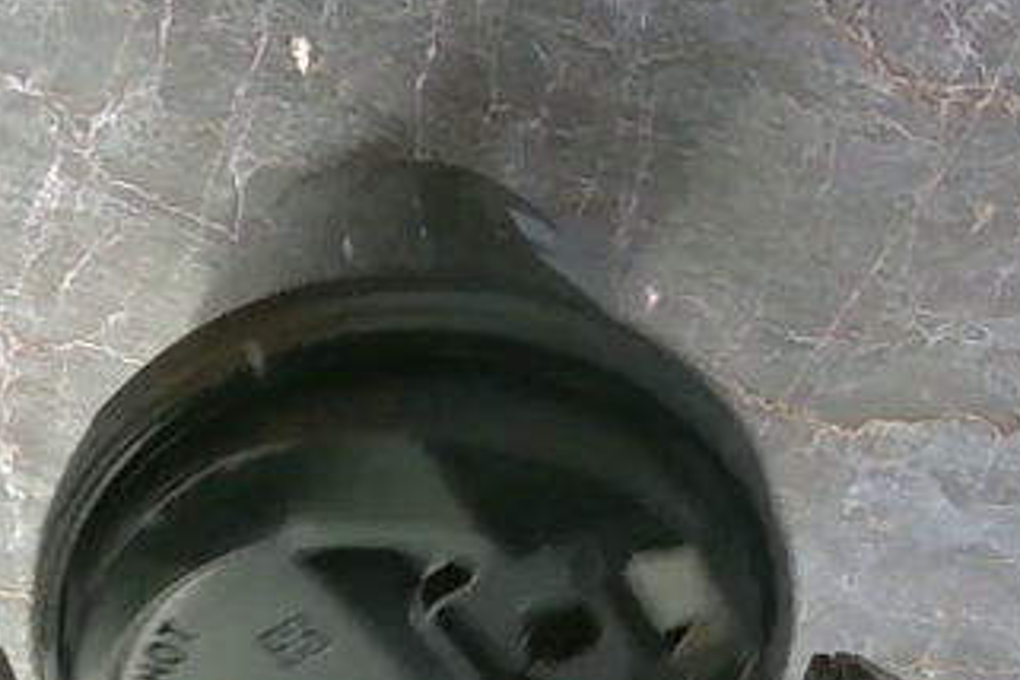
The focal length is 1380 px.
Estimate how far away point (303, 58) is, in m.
0.217
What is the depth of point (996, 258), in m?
0.241
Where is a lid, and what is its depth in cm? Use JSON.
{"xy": [414, 557], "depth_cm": 14.4}
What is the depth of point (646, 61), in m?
0.219
